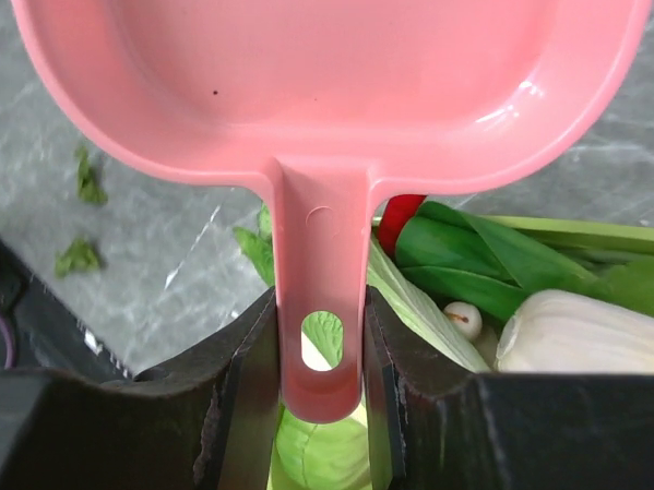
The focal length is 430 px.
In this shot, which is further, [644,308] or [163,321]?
[163,321]

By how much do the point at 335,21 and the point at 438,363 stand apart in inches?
3.57

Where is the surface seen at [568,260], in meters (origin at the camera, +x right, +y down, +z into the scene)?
(0.166, 0.011, 0.289)

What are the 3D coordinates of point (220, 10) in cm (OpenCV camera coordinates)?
(-2.8, -6.2, 11.4)

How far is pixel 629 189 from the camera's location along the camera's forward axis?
1.161 feet

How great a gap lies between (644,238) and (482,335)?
126mm

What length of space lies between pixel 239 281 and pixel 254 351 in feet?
1.21

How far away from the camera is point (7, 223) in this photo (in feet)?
1.81

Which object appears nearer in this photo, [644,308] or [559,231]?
[644,308]

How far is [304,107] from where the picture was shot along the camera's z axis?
4.94 inches

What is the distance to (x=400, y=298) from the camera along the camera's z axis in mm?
264

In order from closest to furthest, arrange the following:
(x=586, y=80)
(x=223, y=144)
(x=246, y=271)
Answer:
(x=586, y=80) < (x=223, y=144) < (x=246, y=271)

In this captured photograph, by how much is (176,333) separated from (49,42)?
0.41 metres

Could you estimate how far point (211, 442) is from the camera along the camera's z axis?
0.07 metres

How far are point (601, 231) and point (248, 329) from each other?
28.0 cm

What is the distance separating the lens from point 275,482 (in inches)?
13.13

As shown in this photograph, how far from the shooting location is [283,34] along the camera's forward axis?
116mm

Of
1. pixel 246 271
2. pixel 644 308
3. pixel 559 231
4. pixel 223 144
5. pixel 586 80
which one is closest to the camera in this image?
pixel 586 80

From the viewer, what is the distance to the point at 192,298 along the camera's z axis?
18.47 inches

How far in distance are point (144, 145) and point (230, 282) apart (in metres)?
0.36

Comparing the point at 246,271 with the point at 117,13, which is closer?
the point at 117,13

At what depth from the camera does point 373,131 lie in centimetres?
12.7

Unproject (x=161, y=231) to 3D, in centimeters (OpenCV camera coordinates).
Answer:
(-18.6, -1.5, 48.4)
